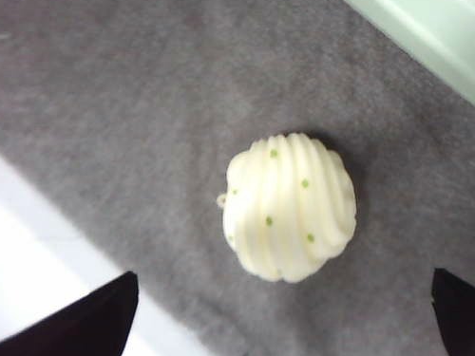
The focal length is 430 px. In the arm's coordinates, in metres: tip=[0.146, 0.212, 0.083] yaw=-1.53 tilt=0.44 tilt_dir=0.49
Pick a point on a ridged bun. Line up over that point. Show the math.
Ridged bun: at (289, 206)
Going straight down, the gripper lands at: (306, 264)
Error right in the image ≈ -0.006 m
Error up in the image ≈ 0.021 m
Image right, in the arm's axes = (cos(yaw), sin(yaw)) = (cos(-1.53), sin(-1.53)) = (0.041, -0.999)
Image up, in the arm's axes = (-sin(yaw), cos(yaw)) = (0.999, 0.041)
Move = error right × image right + error up × image up = -0.006 × (0.041, -0.999) + 0.021 × (0.999, 0.041) = (0.021, 0.007) m
Goal = tip + move = (0.146, 0.212) + (0.021, 0.007) = (0.167, 0.219) m
Length of the move = √(0.021² + 0.007²) = 0.022 m
Lined up before moving (within 0.02 m)? 0.022 ≥ 0.02, so no
